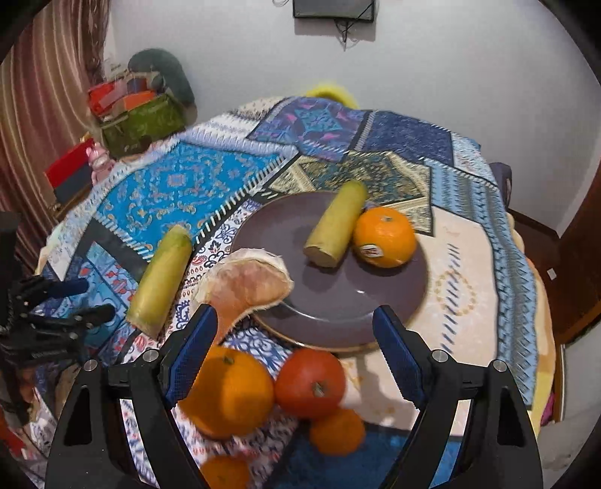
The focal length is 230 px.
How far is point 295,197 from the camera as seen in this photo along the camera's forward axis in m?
0.275

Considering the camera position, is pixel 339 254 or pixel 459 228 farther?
pixel 459 228

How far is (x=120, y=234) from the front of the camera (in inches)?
10.10

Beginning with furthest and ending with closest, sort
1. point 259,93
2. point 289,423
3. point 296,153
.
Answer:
point 259,93 > point 296,153 > point 289,423

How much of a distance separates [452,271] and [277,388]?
21.7cm

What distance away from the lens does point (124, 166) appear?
330mm

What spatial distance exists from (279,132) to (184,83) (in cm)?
124.5

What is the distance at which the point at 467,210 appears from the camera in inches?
11.72

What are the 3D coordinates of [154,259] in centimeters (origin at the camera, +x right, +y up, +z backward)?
(-13.6, -1.0, -19.8)

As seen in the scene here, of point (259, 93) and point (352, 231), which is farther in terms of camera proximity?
point (259, 93)

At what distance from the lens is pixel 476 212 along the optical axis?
295 mm

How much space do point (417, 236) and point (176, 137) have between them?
0.507 m

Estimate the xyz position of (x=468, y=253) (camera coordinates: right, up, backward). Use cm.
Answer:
(21.6, -0.5, -22.8)

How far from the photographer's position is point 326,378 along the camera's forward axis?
0.121 meters

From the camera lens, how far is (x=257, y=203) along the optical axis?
0.975 feet

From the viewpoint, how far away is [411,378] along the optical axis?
65mm

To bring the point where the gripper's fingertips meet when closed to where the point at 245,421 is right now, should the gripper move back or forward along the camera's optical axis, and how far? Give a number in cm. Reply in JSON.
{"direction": "back", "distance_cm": 2.4}

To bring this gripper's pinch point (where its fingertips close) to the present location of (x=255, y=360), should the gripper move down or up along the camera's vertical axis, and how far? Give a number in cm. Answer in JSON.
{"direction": "down", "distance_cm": 3.7}

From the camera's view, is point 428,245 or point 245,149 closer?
point 428,245

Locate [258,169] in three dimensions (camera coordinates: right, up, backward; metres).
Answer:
(-0.052, 0.118, -0.329)

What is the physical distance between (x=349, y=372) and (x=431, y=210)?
254 mm

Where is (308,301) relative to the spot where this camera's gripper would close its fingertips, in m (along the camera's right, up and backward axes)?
(0.012, -0.009, -0.070)

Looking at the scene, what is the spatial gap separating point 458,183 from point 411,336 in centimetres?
39.3

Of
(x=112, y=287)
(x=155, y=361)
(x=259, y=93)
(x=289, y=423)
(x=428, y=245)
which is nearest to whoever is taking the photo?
(x=155, y=361)

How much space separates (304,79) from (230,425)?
1381 millimetres

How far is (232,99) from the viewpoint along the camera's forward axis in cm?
119.5

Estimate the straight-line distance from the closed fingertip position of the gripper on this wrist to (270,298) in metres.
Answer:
0.032
